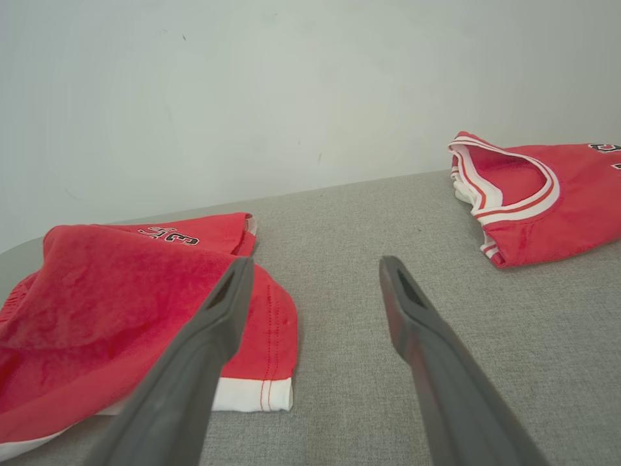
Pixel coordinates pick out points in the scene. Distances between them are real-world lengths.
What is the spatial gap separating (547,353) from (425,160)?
0.437m

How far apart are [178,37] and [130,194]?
322mm

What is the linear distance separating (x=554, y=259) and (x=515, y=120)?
15.09 inches

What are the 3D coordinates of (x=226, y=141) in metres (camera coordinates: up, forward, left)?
(0.166, 0.582, 0.151)

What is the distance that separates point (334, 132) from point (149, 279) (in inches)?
16.54

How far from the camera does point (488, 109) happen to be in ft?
1.629

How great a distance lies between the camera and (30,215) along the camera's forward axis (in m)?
0.731

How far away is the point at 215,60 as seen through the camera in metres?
0.515

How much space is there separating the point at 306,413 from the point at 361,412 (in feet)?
0.098

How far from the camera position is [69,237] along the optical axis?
19.8cm

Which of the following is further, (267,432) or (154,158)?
(154,158)

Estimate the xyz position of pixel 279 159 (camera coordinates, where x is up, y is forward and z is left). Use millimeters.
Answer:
(135, 586, 57)

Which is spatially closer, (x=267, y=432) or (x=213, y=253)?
(x=267, y=432)

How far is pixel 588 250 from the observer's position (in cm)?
21.9

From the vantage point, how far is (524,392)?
154 millimetres

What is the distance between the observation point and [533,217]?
23.2 centimetres

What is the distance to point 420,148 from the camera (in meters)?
0.543

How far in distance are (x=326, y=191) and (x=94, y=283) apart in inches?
11.10

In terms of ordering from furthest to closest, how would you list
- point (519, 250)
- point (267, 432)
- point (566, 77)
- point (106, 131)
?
point (106, 131) → point (566, 77) → point (519, 250) → point (267, 432)

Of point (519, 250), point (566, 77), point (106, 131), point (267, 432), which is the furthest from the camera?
point (106, 131)

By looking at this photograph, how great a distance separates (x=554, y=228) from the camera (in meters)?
0.223

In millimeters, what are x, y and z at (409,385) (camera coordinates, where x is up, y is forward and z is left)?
(-83, 171, -54)

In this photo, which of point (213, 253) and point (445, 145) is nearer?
point (213, 253)
